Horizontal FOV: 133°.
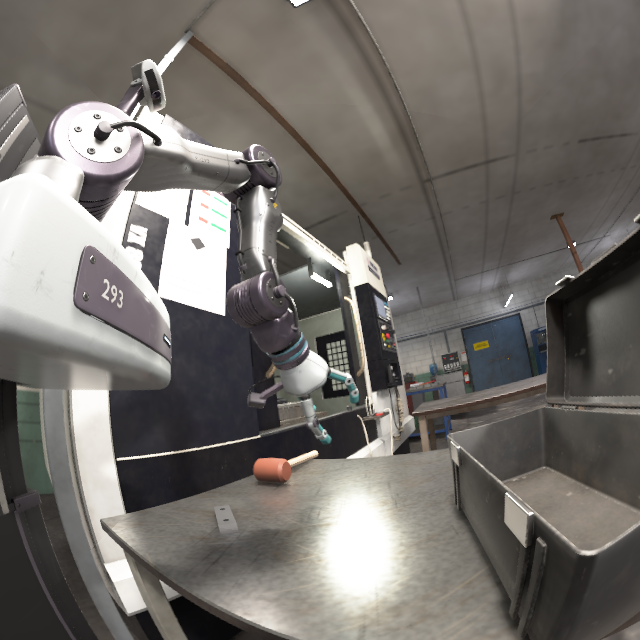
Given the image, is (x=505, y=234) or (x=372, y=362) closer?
(x=372, y=362)

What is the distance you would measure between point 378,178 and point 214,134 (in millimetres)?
1883

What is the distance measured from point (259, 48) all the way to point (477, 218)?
397.3cm

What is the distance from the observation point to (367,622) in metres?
0.14

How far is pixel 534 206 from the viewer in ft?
11.17

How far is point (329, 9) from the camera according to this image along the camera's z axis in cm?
99.7

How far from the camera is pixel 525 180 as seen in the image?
2812 millimetres

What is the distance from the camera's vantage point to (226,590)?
19.4cm

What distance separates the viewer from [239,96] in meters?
1.66

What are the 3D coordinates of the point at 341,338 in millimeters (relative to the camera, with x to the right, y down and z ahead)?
(280, 241, 3567)

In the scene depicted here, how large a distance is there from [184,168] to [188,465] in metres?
0.76

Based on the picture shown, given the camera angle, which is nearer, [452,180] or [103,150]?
[103,150]

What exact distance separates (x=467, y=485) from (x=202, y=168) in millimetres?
535

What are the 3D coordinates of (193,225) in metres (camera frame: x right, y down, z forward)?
(-0.471, -0.352, 0.910)

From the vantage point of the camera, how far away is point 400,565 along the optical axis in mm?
226

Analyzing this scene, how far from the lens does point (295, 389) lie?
0.39 metres

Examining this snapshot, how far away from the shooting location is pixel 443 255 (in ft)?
16.66

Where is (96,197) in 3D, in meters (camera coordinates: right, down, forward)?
(-0.182, -0.100, 0.156)

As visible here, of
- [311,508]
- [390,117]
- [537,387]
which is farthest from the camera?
[390,117]

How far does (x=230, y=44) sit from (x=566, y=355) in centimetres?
244.6

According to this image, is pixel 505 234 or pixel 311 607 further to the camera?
pixel 505 234

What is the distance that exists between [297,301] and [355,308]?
1.16 m

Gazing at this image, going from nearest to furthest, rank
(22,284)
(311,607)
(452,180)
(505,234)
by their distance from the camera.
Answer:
(22,284)
(311,607)
(452,180)
(505,234)
